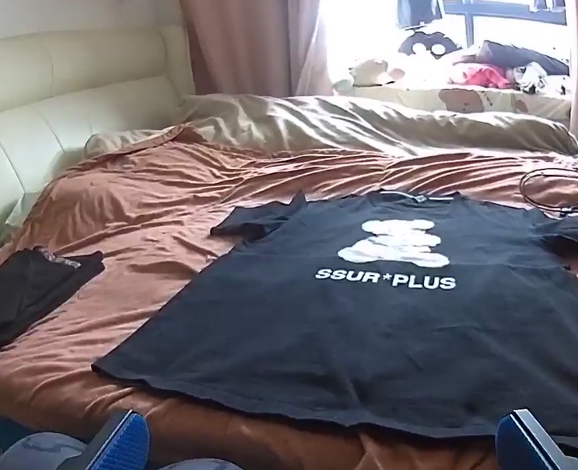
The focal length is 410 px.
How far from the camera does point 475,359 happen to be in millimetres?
364

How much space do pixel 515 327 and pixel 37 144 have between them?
130.6 centimetres

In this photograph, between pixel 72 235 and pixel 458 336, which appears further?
pixel 72 235

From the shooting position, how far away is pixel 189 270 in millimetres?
654

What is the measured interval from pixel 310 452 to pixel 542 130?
141.7 cm

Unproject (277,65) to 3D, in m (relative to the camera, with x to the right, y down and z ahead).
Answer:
(-0.063, -0.767, 1.836)

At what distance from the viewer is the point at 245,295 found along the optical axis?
21.59 inches

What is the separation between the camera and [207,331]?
0.478 meters

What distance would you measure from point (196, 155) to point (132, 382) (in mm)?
996

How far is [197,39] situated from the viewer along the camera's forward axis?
190.3 cm

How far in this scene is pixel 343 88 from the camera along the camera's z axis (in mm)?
1875

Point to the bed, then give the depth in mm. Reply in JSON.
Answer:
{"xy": [115, 303], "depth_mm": 589}

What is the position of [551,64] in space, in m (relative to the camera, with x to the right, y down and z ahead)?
(1.306, -0.929, 1.785)

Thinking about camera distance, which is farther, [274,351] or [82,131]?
[82,131]

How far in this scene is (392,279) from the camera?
1.771 feet

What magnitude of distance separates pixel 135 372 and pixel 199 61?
6.076 ft

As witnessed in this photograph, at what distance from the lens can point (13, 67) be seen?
106.9 centimetres
